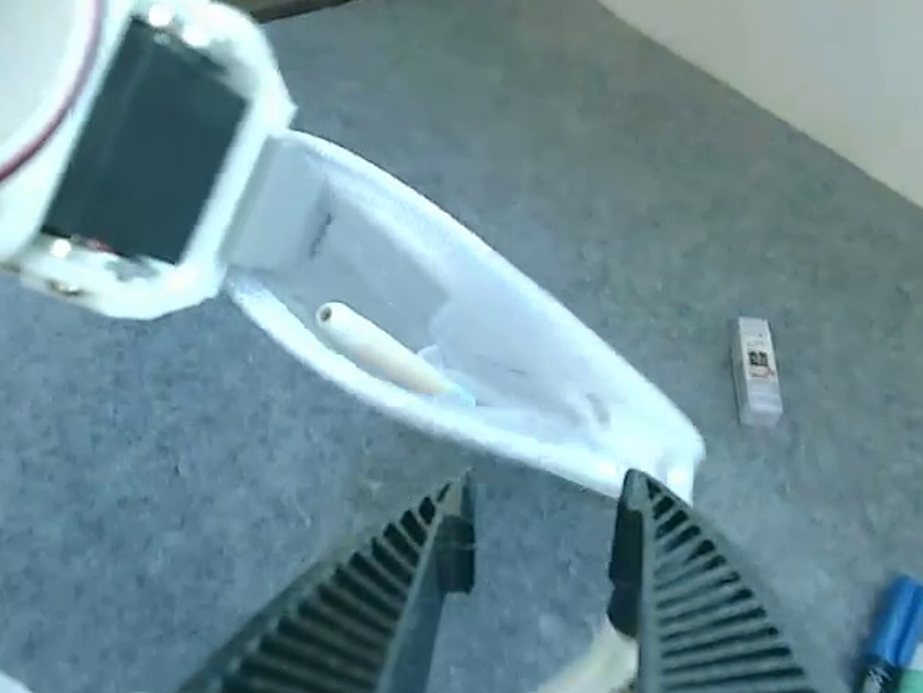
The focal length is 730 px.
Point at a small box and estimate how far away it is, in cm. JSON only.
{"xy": [753, 371], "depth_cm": 35.9}
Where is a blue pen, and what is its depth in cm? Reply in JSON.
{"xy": [891, 620], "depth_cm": 29.4}
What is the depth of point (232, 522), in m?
0.309
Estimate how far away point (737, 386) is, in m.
0.364
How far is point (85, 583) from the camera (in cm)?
29.1
